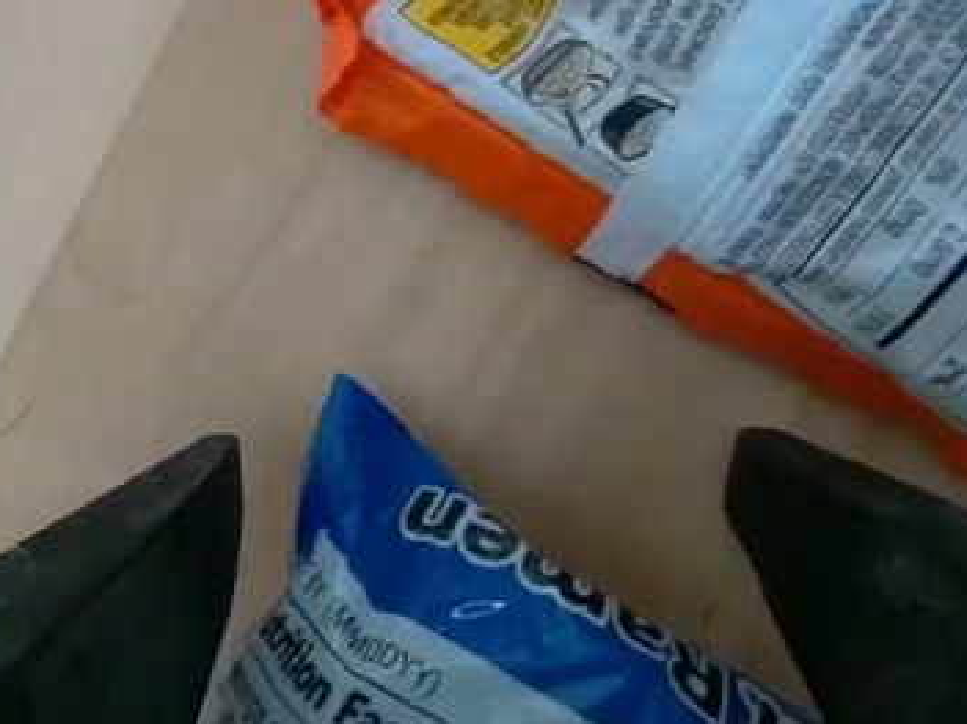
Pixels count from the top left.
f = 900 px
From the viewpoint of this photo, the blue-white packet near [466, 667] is 7.8 centimeters away.
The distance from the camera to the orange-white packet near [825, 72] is 7.9 centimeters.
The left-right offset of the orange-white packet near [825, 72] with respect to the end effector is 2.6 centimeters right.
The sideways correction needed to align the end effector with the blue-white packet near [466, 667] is 0.6 centimeters left.
